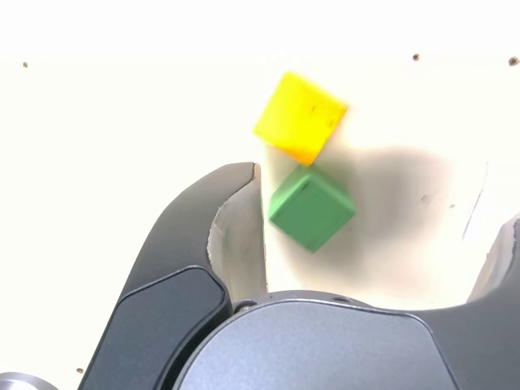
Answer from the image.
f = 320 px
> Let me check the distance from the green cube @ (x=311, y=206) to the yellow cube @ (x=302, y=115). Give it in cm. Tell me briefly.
The green cube @ (x=311, y=206) and the yellow cube @ (x=302, y=115) sit about 5.6 cm from each other.
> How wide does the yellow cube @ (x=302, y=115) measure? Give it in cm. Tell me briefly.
Side to side, the width of the yellow cube @ (x=302, y=115) is about 3.9 cm.
